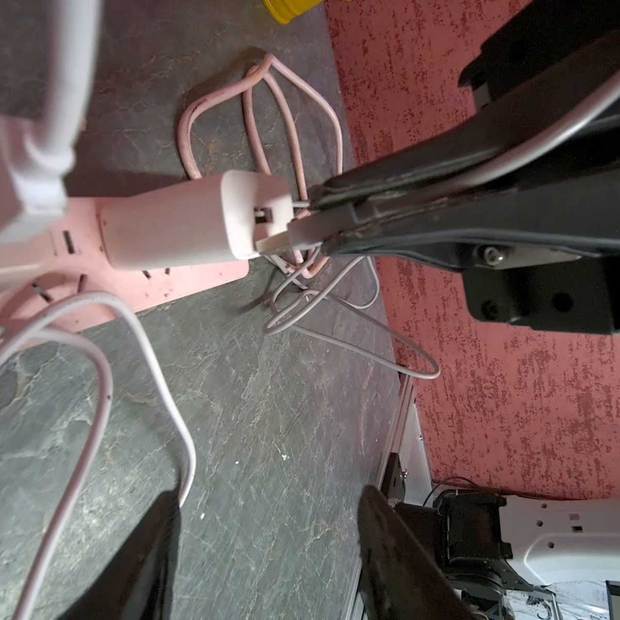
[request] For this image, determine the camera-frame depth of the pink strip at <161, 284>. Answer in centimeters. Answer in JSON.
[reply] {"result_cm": 15.6}
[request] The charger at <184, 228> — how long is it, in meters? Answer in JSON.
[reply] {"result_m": 0.073}
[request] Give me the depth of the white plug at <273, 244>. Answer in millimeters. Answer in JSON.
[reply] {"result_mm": 112}
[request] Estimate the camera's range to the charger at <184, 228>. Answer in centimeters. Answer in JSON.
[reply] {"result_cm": 11.1}
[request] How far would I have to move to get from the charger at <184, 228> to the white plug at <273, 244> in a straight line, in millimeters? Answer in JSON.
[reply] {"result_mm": 29}
